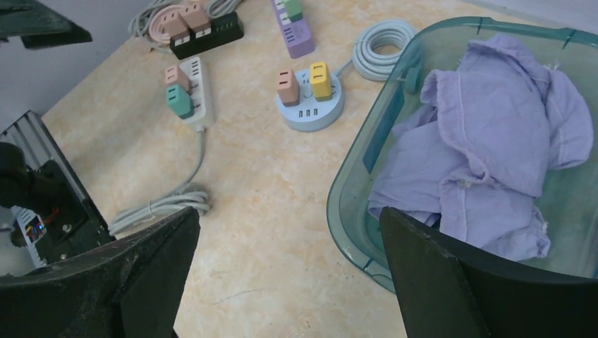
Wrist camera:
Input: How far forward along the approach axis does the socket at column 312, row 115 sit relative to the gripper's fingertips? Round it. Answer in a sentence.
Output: Projected onto the approach axis, the distance from the fingertips to the socket at column 312, row 115 comes to 29 cm.
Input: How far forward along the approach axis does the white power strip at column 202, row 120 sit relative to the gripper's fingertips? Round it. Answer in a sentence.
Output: Projected onto the approach axis, the distance from the fingertips to the white power strip at column 202, row 120 comes to 34 cm.
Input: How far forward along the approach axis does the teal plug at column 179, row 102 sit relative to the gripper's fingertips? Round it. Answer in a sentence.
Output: Projected onto the approach axis, the distance from the fingertips to the teal plug at column 179, row 102 comes to 33 cm.
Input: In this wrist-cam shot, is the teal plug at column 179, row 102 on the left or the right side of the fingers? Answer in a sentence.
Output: Relative to the end effector, the teal plug at column 179, row 102 falls on the left.
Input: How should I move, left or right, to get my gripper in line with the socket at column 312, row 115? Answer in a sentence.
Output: With respect to the fingers, the socket at column 312, row 115 is located on the right.
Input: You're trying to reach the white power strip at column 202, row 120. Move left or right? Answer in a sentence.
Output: Compared with the jaws, the white power strip at column 202, row 120 is off to the left.
